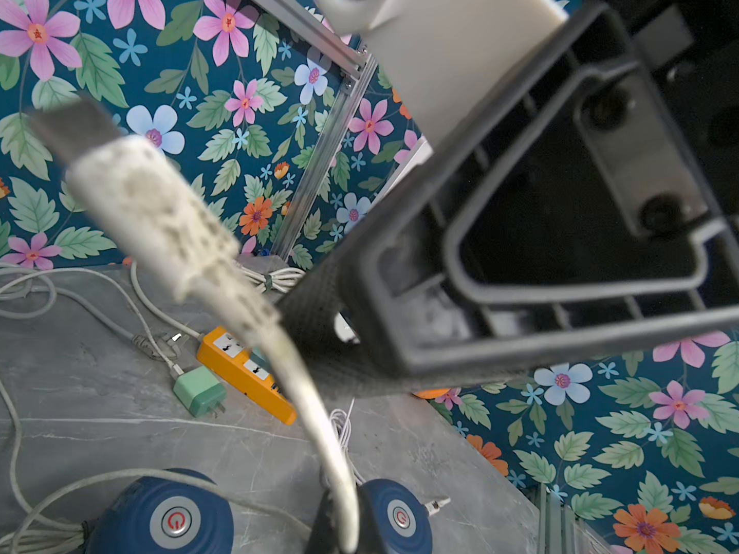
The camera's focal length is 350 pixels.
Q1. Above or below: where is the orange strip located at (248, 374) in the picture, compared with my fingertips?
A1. In the picture, the orange strip located at (248, 374) is above the fingertips.

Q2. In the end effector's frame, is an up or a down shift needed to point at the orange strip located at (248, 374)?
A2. Shift down.

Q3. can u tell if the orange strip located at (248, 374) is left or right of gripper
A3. Pretty sure it's left.

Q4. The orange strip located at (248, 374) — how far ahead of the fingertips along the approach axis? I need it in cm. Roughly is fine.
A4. It's 31 centimetres.

